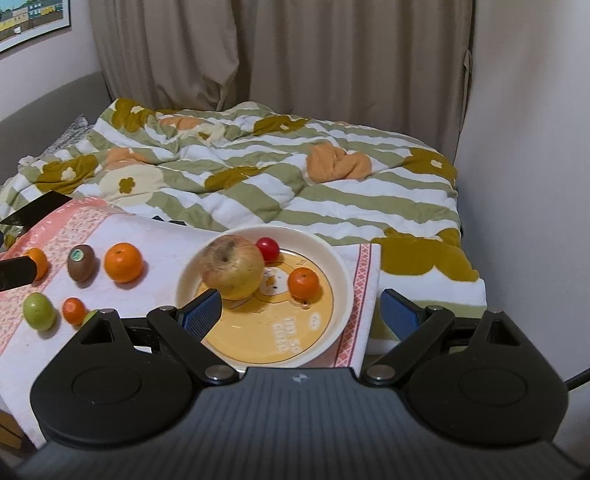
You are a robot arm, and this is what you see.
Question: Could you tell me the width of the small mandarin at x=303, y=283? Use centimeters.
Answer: 3.6cm

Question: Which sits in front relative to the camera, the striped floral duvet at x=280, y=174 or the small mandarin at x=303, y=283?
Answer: the small mandarin

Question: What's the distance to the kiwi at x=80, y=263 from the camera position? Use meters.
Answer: 0.306m

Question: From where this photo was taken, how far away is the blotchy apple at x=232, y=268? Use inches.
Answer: 10.8in

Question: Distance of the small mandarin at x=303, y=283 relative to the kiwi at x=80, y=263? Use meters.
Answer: 0.324m

